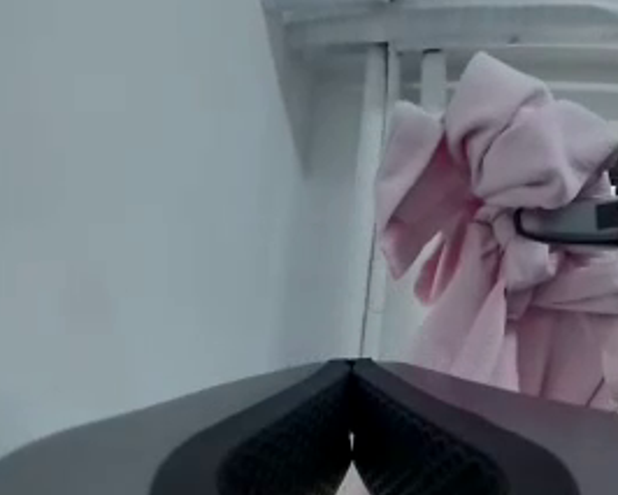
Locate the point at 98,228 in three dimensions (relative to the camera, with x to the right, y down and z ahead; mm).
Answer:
(-384, -24, 603)

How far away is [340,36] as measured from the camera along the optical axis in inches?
42.37

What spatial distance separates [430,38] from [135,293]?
1127 mm

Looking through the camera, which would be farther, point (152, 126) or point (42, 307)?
point (152, 126)

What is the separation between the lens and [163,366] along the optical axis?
0.794 metres

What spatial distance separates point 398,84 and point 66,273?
1097 mm

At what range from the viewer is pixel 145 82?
0.634 meters

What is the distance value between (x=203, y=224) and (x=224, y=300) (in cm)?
24.1

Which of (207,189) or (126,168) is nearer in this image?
(126,168)

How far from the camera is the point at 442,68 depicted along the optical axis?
1059 millimetres

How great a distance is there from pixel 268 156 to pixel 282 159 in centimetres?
10.0

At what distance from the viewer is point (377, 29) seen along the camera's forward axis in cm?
101.6

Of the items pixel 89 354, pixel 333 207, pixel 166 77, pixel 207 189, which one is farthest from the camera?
pixel 333 207

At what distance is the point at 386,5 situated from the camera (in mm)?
976

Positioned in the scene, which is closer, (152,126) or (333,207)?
(152,126)

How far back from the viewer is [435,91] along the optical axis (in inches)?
41.71

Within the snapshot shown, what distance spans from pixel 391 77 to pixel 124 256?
0.996 m

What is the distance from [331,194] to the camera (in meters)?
1.385

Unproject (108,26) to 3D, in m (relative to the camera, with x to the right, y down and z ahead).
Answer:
(-0.379, -0.385, 0.522)

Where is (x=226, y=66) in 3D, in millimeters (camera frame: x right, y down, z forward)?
(-233, -481, 860)

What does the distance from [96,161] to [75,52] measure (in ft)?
0.631

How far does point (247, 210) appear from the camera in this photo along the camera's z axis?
3.451 feet

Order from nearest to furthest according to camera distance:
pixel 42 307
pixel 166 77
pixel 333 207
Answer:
1. pixel 42 307
2. pixel 166 77
3. pixel 333 207
